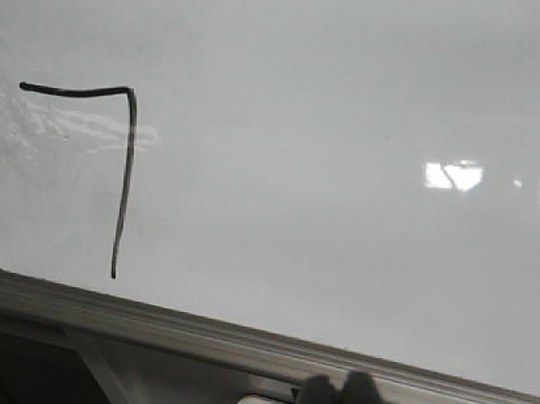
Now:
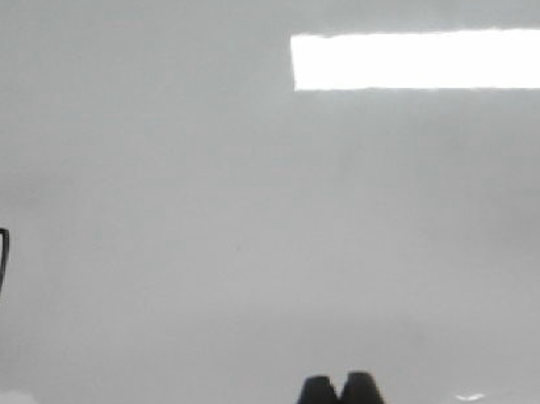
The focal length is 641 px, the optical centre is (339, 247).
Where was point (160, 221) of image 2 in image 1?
[298, 94]
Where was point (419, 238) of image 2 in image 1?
out of view
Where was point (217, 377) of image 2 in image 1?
[356, 276]
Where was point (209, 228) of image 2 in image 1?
[353, 109]
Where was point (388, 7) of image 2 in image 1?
out of view
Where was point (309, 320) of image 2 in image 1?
[461, 229]
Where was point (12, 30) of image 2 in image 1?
out of view
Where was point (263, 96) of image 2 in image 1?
out of view
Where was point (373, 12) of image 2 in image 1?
out of view
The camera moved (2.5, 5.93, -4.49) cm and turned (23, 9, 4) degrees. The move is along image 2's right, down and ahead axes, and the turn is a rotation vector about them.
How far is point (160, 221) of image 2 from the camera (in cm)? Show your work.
Same point in image 1: (298, 94)
Lens distortion: small
Corrected for the turn = (298, 94) rotated by (-23, -9, -4) degrees = (193, 362)
Shift in y = 362 - 221 = 141 px
Pixels from centre = 362 - 247 = 115 px
Depth = (focal length * move down - pixels from centre * move ahead) / shift = (641 * 5.93 - 115 * (-4.49)) / 141 = (3801.13 - (-516.35)) / 141 = 4317.48 / 141 = 30.6 cm
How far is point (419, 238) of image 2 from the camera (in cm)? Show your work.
Same point in image 1: out of view, so can't triangulate
Depth by eye ~ 28.9 cm
